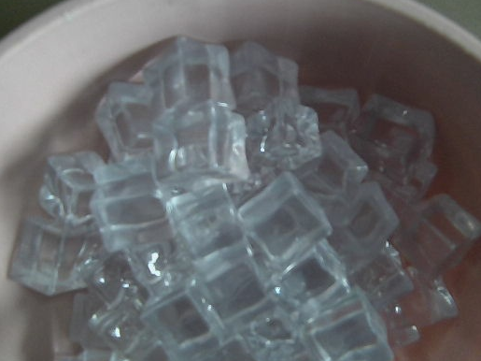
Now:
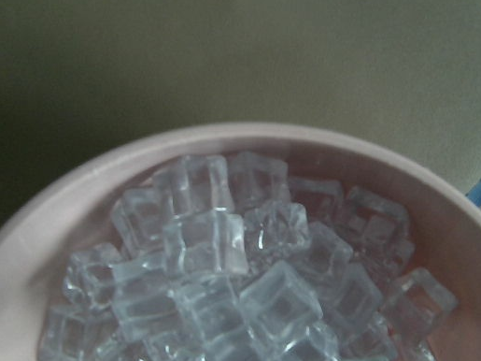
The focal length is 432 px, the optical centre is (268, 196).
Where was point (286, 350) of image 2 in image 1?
[289, 269]
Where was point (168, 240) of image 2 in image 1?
[159, 140]
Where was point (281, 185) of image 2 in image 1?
[291, 92]
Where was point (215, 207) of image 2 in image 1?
[213, 99]
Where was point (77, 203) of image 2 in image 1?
[51, 79]
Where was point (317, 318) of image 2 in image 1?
[325, 234]
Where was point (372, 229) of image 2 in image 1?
[391, 145]
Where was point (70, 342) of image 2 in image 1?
[46, 261]
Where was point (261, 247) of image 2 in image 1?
[264, 154]
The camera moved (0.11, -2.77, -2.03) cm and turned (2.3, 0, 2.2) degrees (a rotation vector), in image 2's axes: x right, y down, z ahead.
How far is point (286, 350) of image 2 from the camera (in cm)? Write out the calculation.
Match in image 1: (289, 269)
Lens distortion: small
With the camera's turn undone = (289, 269) rotated by (-2.3, 0, -2.2) degrees = (292, 286)
Disparity in y = 286 − 350 = -64 px
Pixels from centre = 286 − 196 = 90 px
Depth = (focal length × move down − pixels from centre × move ahead) ÷ disparity = (432 × (-2.77) − 90 × (-2.03)) ÷ (-64) = (-1196.64 − (-182.7)) ÷ (-64) = -1013.94 ÷ (-64) = 15.8 cm
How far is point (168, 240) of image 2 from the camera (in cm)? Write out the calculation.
Match in image 1: (159, 140)
Lens distortion: small
With the camera's turn undone = (159, 140) rotated by (-2.3, 0, -2.2) degrees = (158, 162)
Disparity in y = 162 − 240 = -78 px
Pixels from centre = 162 − 196 = -34 px
Depth = (focal length × move down − pixels from centre × move ahead) ÷ disparity = (432 × (-2.77) − (-34) × (-2.03)) ÷ (-78) = (-1196.64 − 69.02) ÷ (-78) = -1265.66 ÷ (-78) = 16.2 cm
